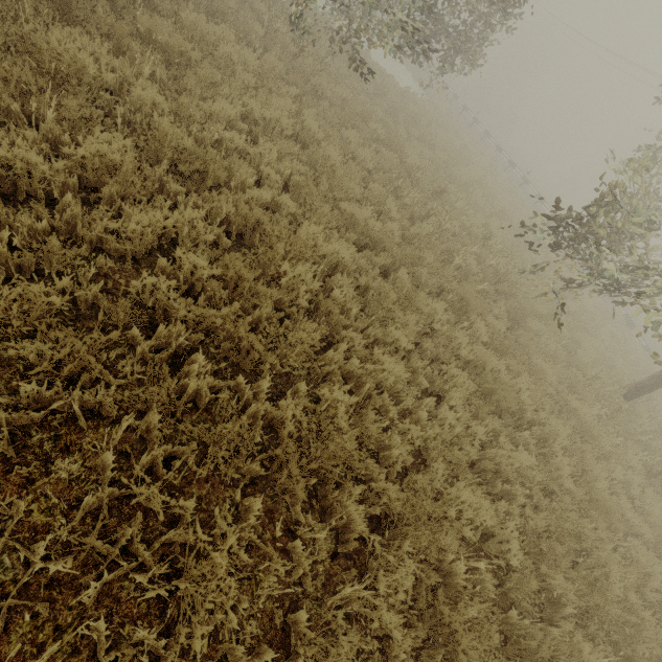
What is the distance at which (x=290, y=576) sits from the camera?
2815mm

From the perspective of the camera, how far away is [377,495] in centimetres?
353

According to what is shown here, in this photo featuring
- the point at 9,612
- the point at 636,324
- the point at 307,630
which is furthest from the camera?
the point at 636,324

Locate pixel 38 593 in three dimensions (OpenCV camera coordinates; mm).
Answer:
(-1750, 1568, 2006)

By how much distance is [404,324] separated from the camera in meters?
5.19

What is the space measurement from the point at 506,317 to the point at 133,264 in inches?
322

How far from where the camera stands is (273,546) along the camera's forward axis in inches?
113

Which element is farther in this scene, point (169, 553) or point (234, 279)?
point (234, 279)

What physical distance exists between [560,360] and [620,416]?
1891mm

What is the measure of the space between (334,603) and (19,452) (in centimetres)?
256

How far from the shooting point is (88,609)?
6.84 feet

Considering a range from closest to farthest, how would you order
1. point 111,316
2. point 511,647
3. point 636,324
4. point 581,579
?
point 111,316 → point 511,647 → point 581,579 → point 636,324

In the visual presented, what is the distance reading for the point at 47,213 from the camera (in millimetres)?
3280

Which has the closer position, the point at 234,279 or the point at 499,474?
the point at 234,279

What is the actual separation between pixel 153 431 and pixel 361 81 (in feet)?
48.0

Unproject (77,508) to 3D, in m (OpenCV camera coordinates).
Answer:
(-1.74, 1.22, 2.30)

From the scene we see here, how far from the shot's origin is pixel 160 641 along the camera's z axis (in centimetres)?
205

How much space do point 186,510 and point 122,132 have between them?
4888 mm

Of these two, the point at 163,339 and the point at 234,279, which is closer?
the point at 163,339

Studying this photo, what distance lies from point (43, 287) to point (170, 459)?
161cm

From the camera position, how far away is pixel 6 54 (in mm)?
3874

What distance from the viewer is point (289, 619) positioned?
261 cm

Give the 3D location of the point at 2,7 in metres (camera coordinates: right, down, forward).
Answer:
(-3.86, -3.80, 3.94)
